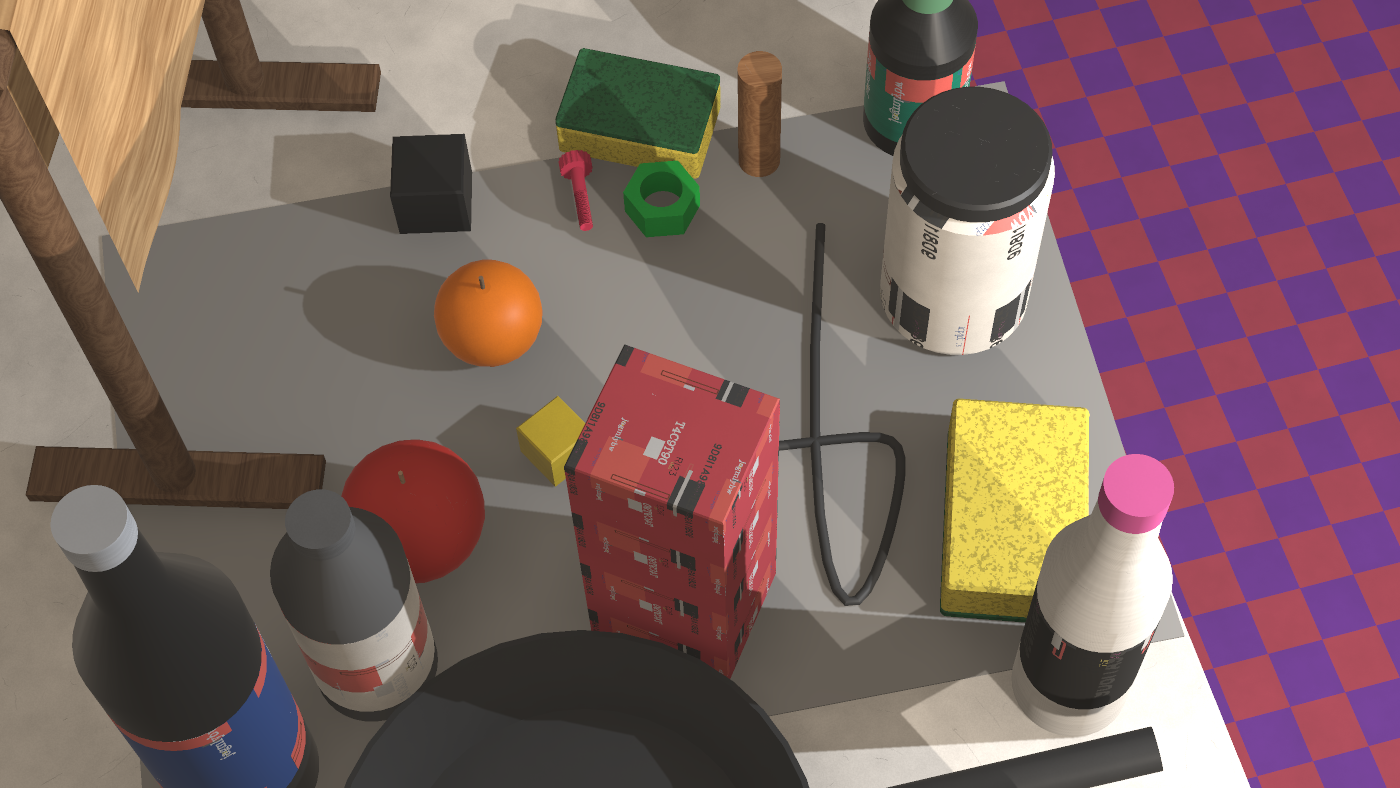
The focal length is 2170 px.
what is distance of the point at [21, 159] to the camera
Use m. about 0.912 m
Tell me how far into the scene the bottle at [352, 606] sits, measured from the camera. Use m. about 1.015 m
What distance is the point at [172, 778] from the camera at (m)? about 1.016 m
What's the z-distance of the point at [997, 671] from the camera (m)? about 1.135 m
Depth to the jar at [965, 219], please. Use m. about 1.106 m
Camera distance of the sponge at [1007, 501] (m)? about 1.139 m
Depth of the point at [856, 50] from the viewer (m)? about 1.332 m
Give me the depth of the point at [756, 453]. Use m. about 0.981 m
